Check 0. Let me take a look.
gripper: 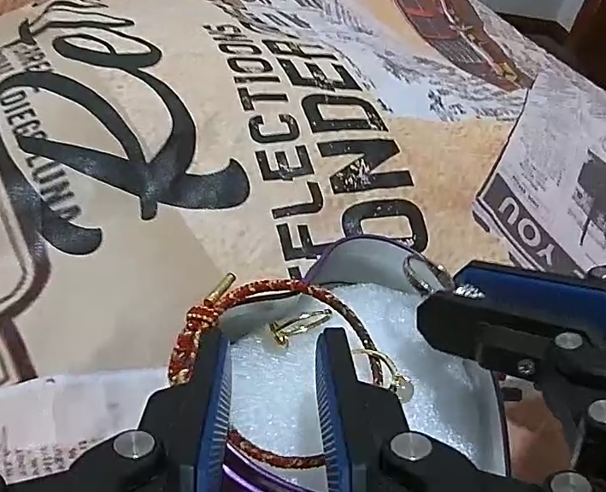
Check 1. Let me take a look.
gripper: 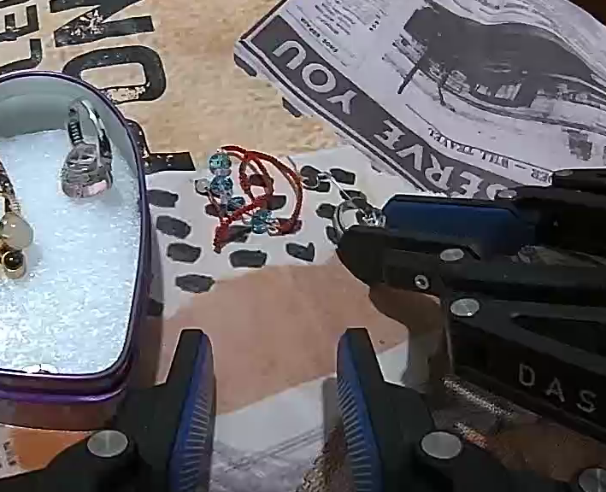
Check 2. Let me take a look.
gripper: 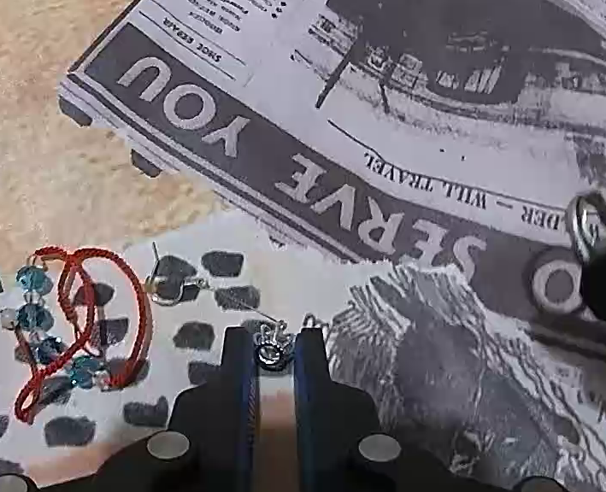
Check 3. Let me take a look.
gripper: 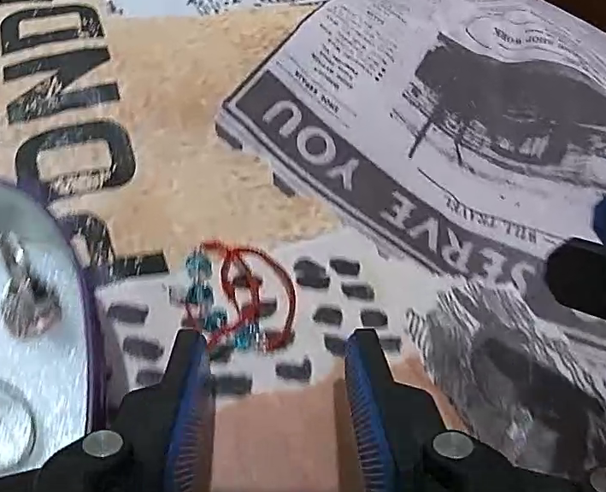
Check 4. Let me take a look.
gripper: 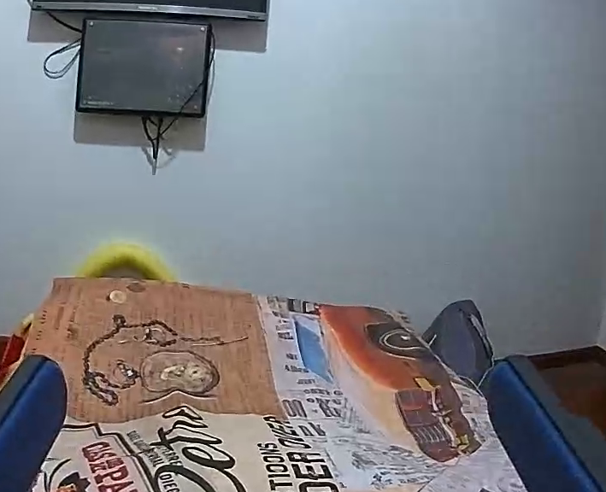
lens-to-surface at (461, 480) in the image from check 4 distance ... 54 cm
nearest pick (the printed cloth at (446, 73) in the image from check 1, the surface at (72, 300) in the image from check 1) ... The surface at (72, 300) in the image from check 1
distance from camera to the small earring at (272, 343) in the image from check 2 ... 13 cm
